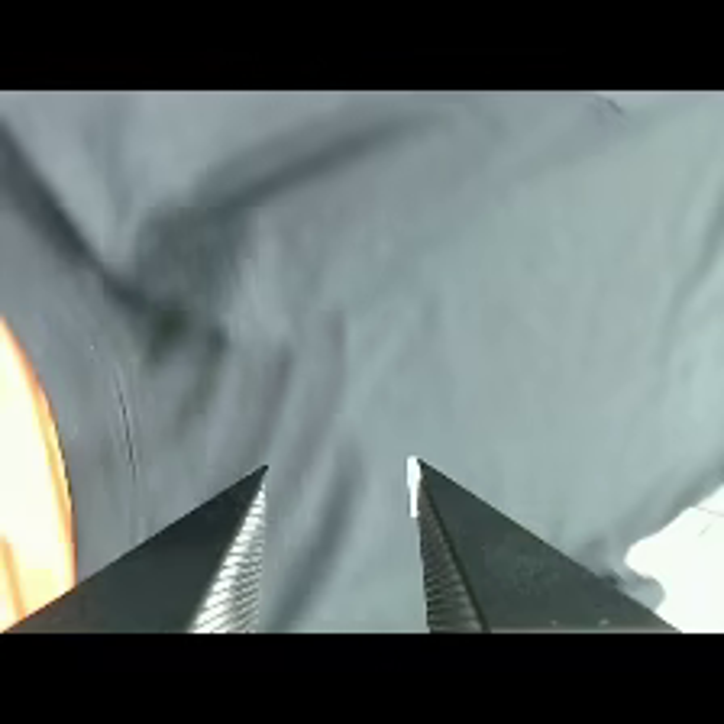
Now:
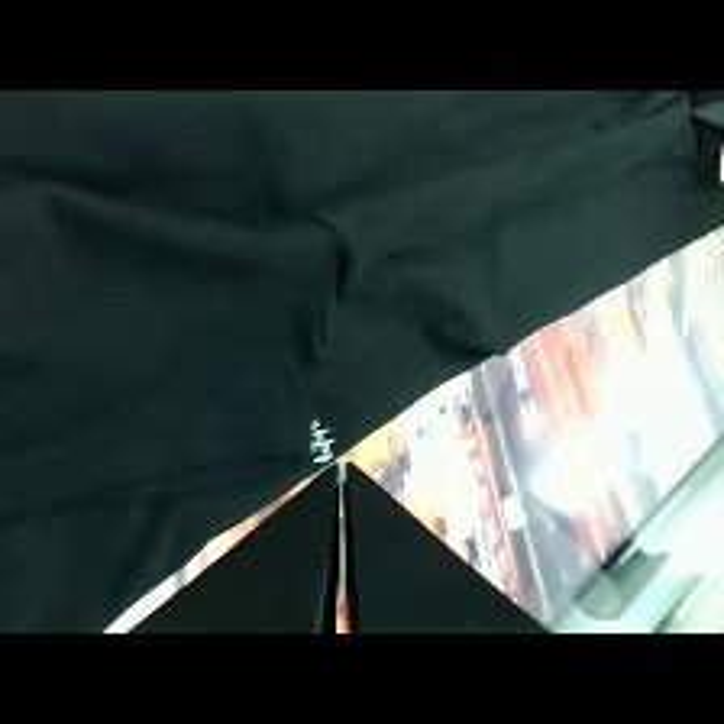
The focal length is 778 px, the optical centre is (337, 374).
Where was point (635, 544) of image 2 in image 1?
out of view
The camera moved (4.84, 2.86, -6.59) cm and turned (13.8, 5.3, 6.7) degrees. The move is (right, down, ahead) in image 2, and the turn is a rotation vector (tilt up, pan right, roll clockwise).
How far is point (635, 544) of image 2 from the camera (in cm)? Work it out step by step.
In image 1: out of view, so can't triangulate
Depth by eye ~ 64.6 cm
